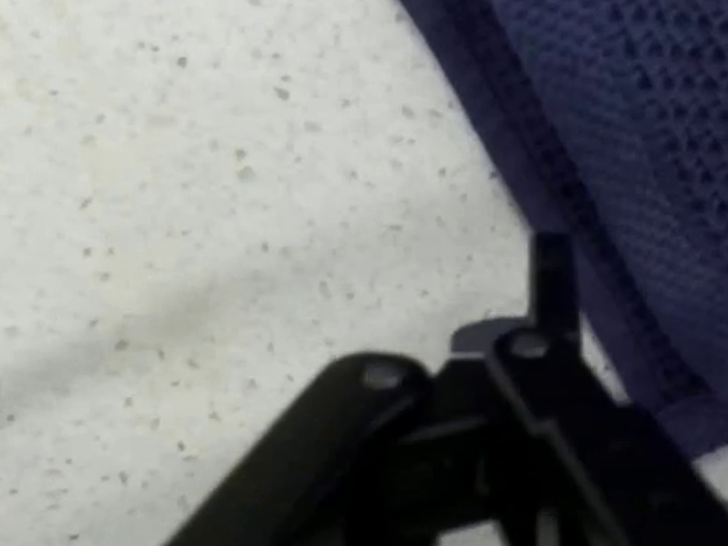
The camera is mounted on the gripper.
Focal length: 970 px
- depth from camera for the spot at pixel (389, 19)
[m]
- 0.198 meters
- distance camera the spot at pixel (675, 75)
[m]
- 0.183 meters
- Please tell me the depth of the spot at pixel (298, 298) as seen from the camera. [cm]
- 22.3 centimeters
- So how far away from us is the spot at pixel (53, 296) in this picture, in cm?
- 23.0 centimeters
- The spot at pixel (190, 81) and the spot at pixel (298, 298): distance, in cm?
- 5.2 centimeters
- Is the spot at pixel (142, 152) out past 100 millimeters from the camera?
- yes
